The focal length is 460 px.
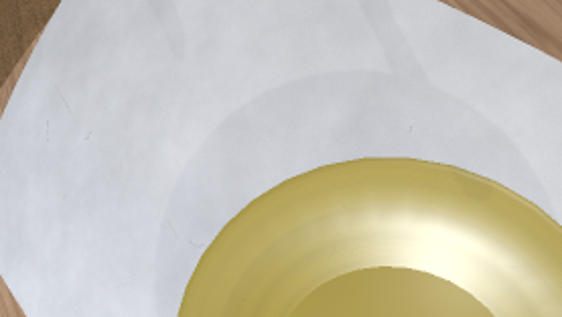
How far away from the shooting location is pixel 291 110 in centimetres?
22.4

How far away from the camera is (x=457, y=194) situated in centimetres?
16.3

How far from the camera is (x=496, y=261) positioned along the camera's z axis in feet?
0.525

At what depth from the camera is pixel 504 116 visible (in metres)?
0.179

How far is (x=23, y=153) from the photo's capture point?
0.321m

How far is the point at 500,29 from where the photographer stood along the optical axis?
7.39 inches

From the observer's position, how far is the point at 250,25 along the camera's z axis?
24.6 cm
